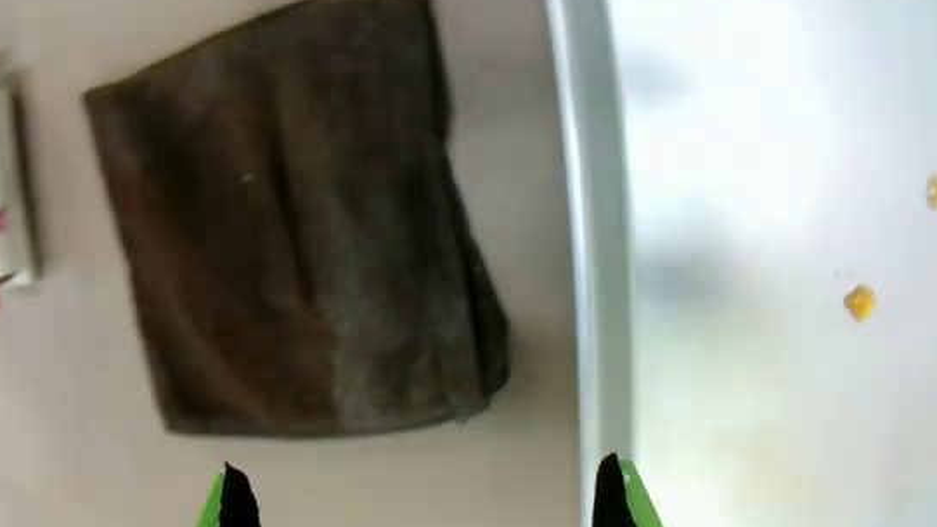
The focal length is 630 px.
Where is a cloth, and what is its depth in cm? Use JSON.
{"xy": [297, 210], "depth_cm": 23.4}
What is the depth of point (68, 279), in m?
0.305
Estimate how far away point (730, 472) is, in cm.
20.7
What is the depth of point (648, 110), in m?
0.189
